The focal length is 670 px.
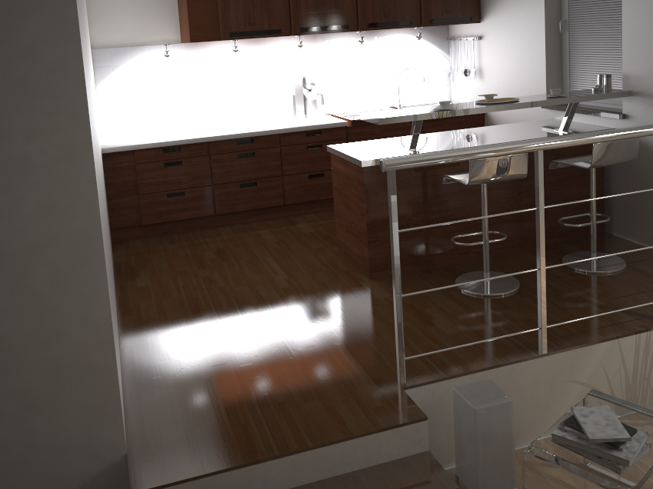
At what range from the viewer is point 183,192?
5.62 metres

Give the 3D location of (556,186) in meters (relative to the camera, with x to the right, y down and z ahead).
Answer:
(1.61, -0.41, 4.76)

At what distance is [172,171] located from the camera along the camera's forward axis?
5543 mm

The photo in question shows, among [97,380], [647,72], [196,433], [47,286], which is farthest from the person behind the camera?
[647,72]

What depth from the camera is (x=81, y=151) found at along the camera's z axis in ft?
8.11

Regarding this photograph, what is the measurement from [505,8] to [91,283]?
450 cm

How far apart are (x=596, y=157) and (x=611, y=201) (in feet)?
3.42

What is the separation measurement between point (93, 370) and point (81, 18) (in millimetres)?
1463

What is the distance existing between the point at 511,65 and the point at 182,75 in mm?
2942

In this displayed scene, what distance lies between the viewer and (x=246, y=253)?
202 inches

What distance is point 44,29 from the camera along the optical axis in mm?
2305

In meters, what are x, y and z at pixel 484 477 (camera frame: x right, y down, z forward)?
(0.67, 0.96, 3.08)

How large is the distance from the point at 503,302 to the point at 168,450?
2.07 m

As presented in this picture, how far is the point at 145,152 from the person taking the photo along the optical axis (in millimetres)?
5426

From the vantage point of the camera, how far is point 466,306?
4.00 m

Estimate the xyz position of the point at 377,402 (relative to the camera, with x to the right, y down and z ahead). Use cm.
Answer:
(22, 67, 311)

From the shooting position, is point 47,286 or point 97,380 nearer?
point 47,286

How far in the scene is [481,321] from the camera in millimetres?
3804

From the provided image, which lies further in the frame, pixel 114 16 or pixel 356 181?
pixel 114 16

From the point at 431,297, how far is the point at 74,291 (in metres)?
2.21

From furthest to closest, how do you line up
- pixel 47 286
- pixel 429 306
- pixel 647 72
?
pixel 647 72, pixel 429 306, pixel 47 286

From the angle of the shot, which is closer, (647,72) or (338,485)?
(338,485)

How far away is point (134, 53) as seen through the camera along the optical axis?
5.76 metres
